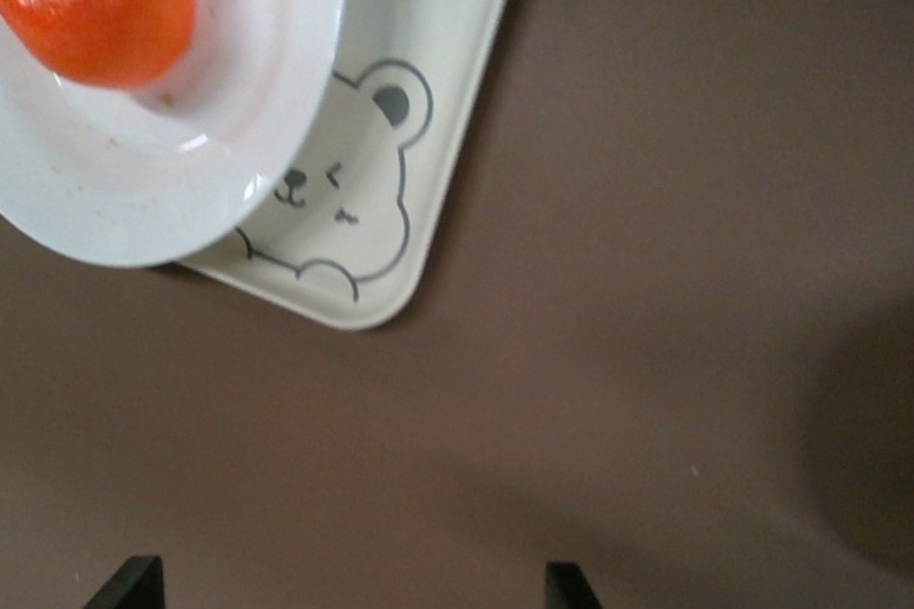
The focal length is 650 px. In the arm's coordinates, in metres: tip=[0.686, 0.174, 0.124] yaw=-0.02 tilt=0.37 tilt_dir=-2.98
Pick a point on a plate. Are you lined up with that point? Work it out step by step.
Plate: at (97, 204)
Going straight down, the gripper lands at: (481, 426)
Error right in the image ≈ -0.181 m
Error up in the image ≈ 0.097 m
Image right, in the arm's axes = (cos(yaw), sin(yaw)) = (cos(-0.02), sin(-0.02)) = (1.000, -0.020)
Image up, in the arm's axes = (-sin(yaw), cos(yaw)) = (0.020, 1.000)
Move = error right * image right + error up * image up = -0.181 * (1.000, -0.020) + 0.097 * (0.020, 1.000) = (-0.179, 0.101) m
Target = tip + move = (0.686, 0.174) + (-0.179, 0.101) = (0.507, 0.275) m
Distance to move = sqrt((-0.179)^2 + 0.101^2) = 0.206 m
Lined up (within 0.02 m)? 0.206 >= 0.02, so no
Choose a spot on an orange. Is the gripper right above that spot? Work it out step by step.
Orange: at (92, 4)
Going straight down, the gripper lands at: (481, 426)
Error right in the image ≈ -0.131 m
Error up in the image ≈ 0.168 m
Image right, in the arm's axes = (cos(yaw), sin(yaw)) = (cos(-0.02), sin(-0.02)) = (1.000, -0.020)
Image up, in the arm's axes = (-sin(yaw), cos(yaw)) = (0.020, 1.000)
Move = error right * image right + error up * image up = -0.131 * (1.000, -0.020) + 0.168 * (0.020, 1.000) = (-0.128, 0.171) m
Target = tip + move = (0.686, 0.174) + (-0.128, 0.171) = (0.558, 0.345) m
Distance to move = sqrt((-0.128)^2 + 0.171^2) = 0.214 m
Lined up (within 0.02 m)? 0.214 >= 0.02, so no
